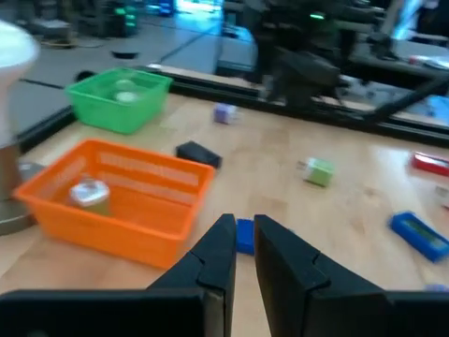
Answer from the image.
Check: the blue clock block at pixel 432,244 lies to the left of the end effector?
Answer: No.
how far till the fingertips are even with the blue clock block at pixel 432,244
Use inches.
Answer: The blue clock block at pixel 432,244: 7.3 in.
